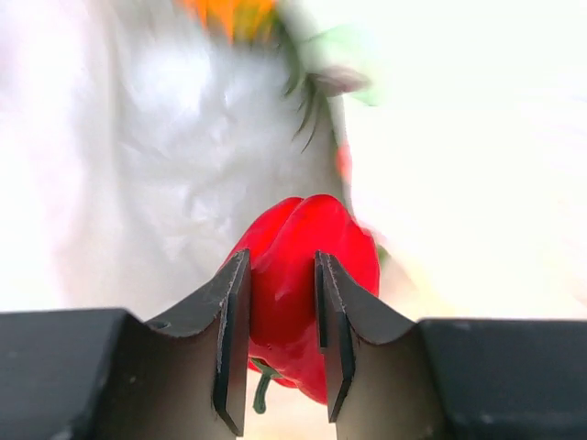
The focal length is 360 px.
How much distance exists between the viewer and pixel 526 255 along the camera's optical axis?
1.035 ft

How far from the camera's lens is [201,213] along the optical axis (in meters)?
0.256

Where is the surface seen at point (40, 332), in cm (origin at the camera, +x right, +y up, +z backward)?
(-2.4, -1.0, -3.3)

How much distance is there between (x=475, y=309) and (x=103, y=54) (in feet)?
1.117

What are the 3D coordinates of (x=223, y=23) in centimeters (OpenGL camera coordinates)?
(-4.8, 13.2, -23.9)

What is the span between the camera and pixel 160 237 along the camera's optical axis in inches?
9.90

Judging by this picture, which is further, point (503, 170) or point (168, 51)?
point (503, 170)

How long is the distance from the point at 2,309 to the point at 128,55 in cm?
18.6

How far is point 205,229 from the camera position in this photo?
10.17 inches

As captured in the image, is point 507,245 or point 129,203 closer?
point 129,203

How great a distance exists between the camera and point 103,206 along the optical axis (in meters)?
0.239

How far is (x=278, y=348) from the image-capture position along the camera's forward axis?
12.9 centimetres

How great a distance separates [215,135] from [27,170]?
0.120 m

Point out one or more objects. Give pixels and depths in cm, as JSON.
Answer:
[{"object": "glossy red plastic pepper", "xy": [312, 229], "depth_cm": 15.7}]

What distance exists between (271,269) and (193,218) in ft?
0.451

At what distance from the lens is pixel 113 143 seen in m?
0.235

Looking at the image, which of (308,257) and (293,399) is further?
(293,399)

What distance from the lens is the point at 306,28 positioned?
0.252m
